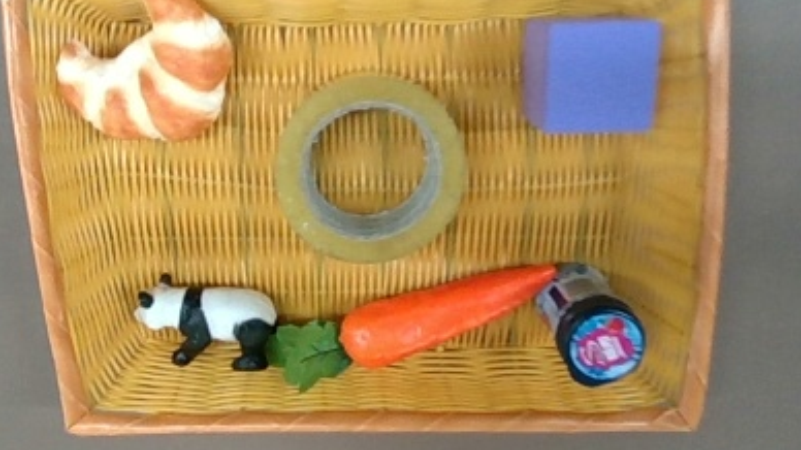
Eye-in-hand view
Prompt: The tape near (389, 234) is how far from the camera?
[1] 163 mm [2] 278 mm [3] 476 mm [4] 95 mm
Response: 3

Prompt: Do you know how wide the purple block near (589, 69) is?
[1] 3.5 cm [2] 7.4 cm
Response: 2

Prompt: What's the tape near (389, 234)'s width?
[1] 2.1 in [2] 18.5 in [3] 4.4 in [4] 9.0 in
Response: 3

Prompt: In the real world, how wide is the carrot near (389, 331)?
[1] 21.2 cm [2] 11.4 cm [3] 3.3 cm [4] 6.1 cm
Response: 3

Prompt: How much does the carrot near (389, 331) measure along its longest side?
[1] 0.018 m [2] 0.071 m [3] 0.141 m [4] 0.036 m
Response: 3

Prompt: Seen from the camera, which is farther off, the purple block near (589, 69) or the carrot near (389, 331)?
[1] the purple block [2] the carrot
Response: 2

